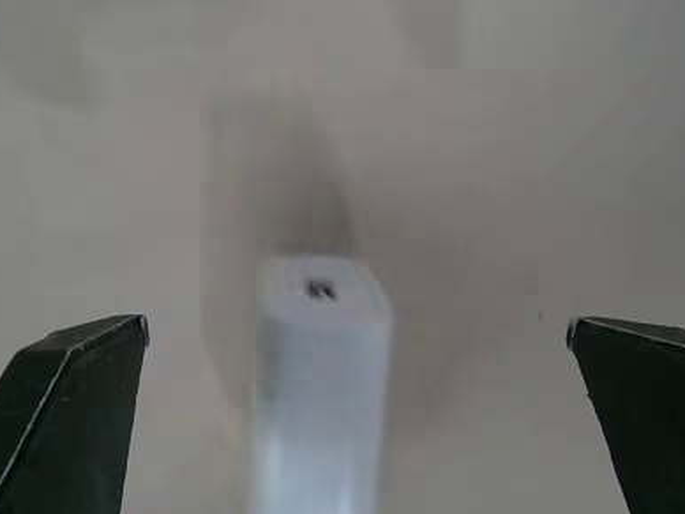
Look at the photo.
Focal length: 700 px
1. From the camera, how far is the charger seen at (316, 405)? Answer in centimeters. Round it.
I'd estimate 13 cm.
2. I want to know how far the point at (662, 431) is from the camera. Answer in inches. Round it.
Estimated at 3 in.
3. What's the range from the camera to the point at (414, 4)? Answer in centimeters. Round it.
That's 15 cm.
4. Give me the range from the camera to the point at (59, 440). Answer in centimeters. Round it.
Close to 7 cm.
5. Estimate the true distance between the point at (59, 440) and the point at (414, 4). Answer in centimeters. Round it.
Around 11 cm, point to point.
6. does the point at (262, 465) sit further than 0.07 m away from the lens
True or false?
True.
